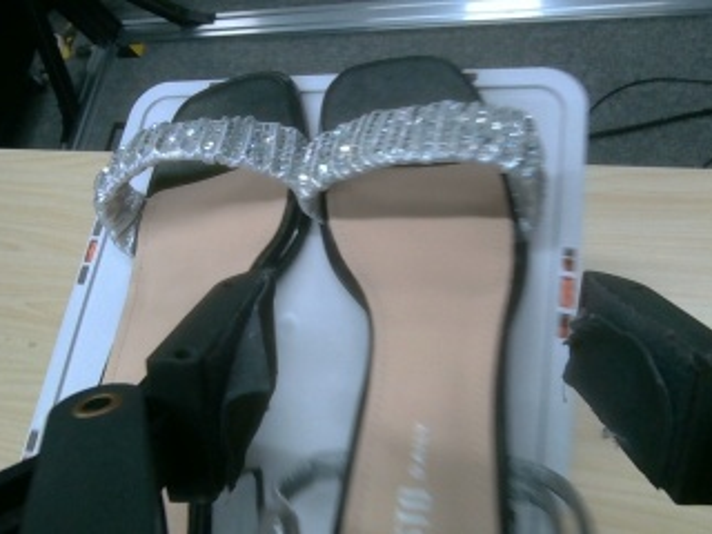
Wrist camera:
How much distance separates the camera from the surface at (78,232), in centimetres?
47.1
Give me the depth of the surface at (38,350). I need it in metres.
0.444
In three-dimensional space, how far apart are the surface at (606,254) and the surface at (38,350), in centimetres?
48.4
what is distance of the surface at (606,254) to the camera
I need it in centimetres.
34.4
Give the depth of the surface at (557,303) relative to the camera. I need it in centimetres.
18.8
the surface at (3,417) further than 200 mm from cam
yes
